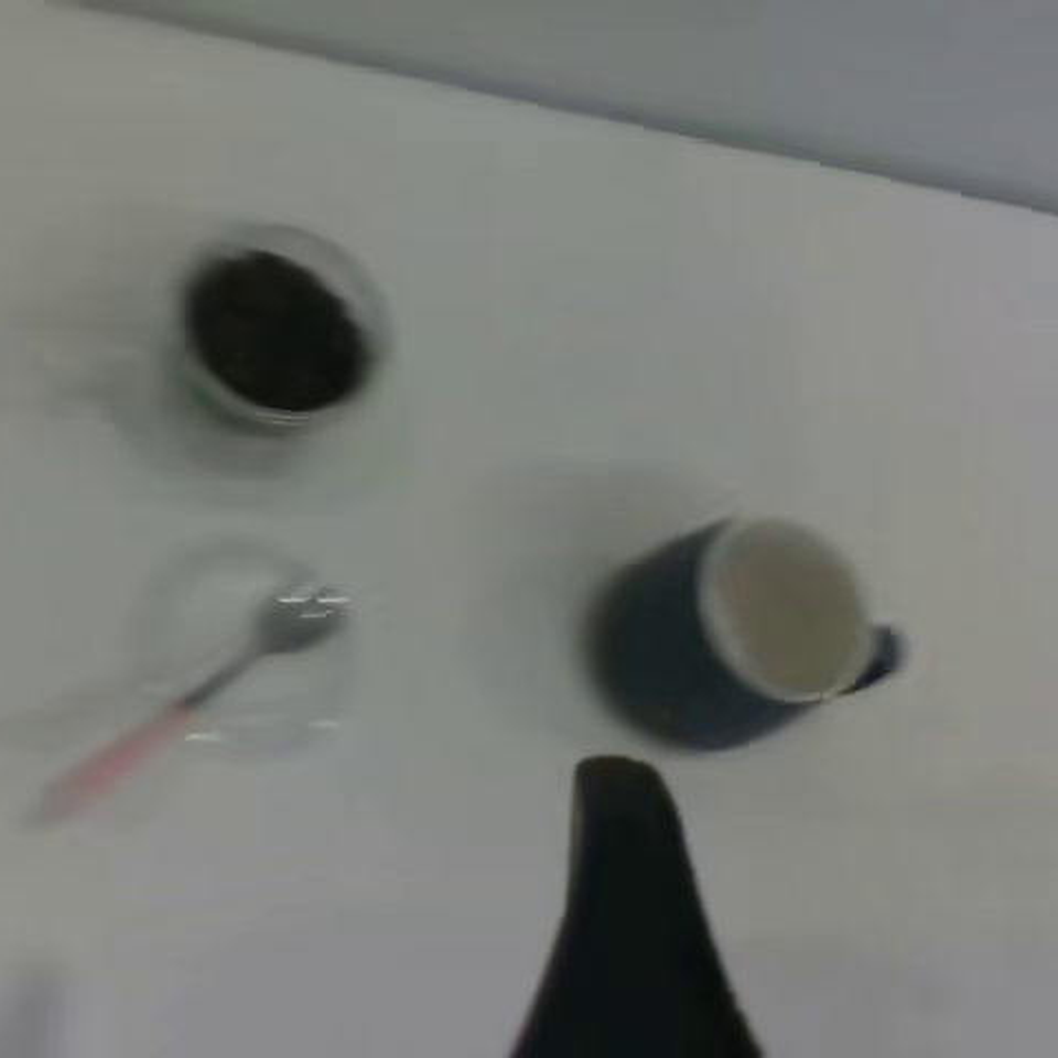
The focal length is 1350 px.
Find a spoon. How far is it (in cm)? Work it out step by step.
Location: (292, 622)
Edge pixels: (43, 797), (335, 591)
Size in the image = sqrt((335 - 43)^2 + (797 - 591)^2) = 357 px
Actual size: about 14.4 cm
Distance = focal length * actual size / size in the image = 1350 * 14.4 / 357 = 54.5 cm
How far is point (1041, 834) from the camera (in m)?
0.661
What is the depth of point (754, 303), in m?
0.720
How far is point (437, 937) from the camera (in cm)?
53.7
